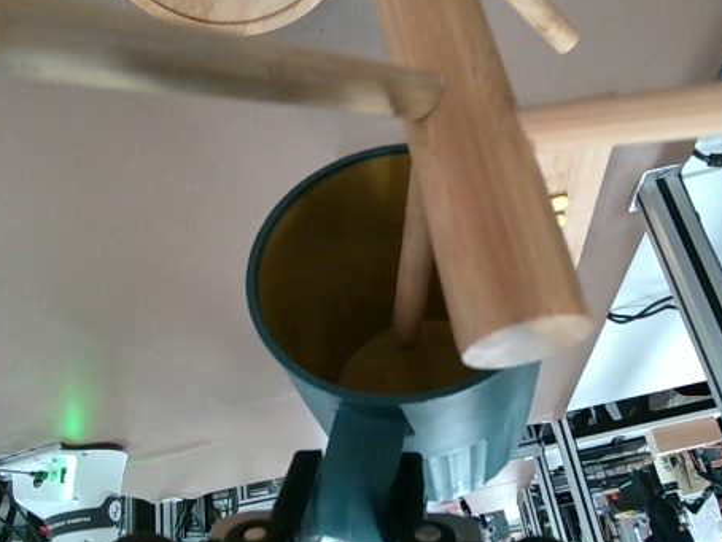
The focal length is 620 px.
[INFO] the point at 374,207 camera depth: 19.6 cm
[INFO] the point at 377,539 camera distance: 13.4 cm
[INFO] the point at 423,58 depth estimate: 12.8 cm
[INFO] larger camera distance the point at 59,10 or the point at 608,379: the point at 608,379
